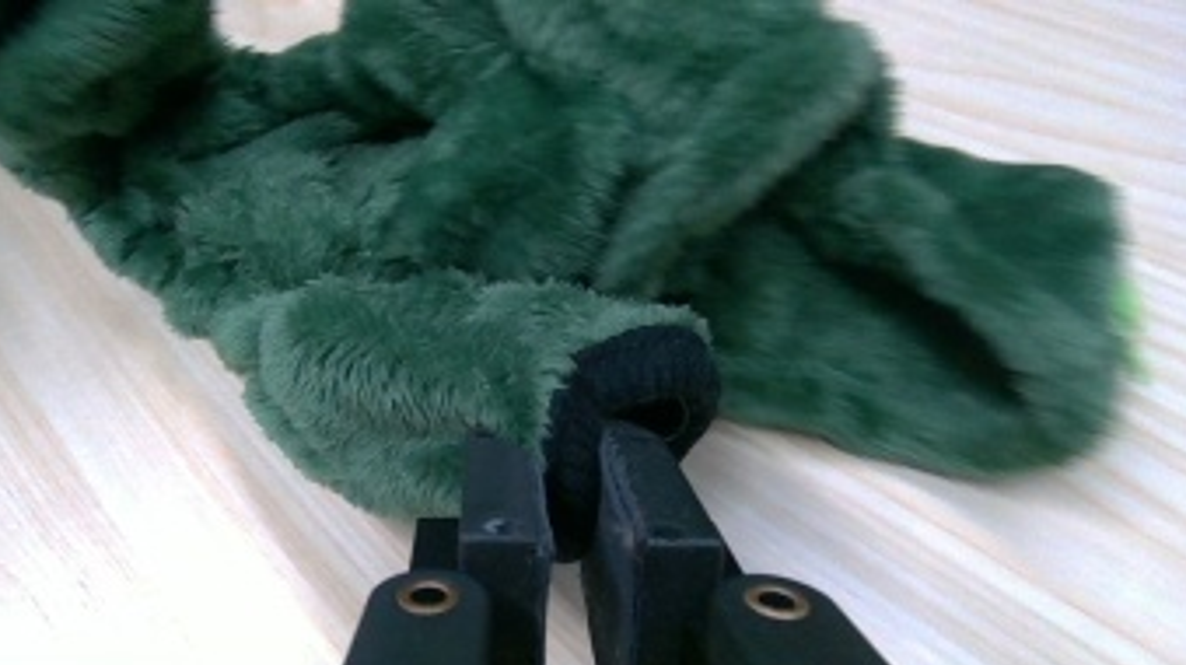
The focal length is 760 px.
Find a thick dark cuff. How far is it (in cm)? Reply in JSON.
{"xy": [645, 376], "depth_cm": 9.2}
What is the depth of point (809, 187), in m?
0.138
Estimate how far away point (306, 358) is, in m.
0.102
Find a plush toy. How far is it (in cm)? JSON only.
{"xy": [512, 218], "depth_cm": 13.2}
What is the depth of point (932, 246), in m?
0.124
